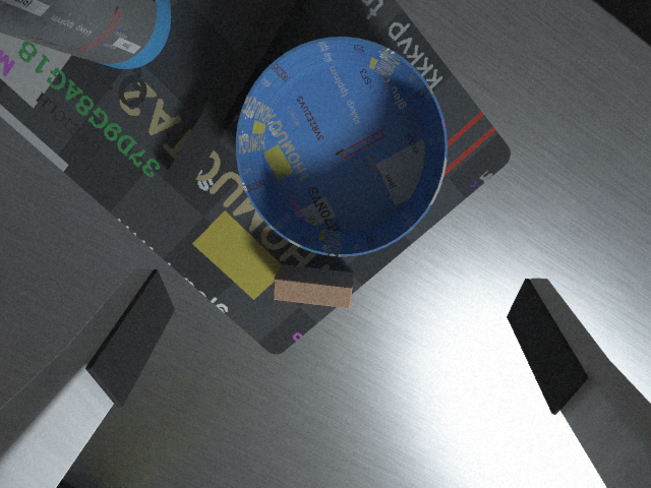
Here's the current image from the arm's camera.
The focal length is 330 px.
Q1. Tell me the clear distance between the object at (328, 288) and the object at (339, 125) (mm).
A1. approximately 28 mm

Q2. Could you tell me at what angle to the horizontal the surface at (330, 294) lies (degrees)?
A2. approximately 0°

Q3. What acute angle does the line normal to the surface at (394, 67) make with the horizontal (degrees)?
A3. approximately 4°

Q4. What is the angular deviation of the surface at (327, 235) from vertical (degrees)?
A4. approximately 5°

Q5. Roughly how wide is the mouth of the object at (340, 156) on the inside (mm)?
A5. approximately 114 mm

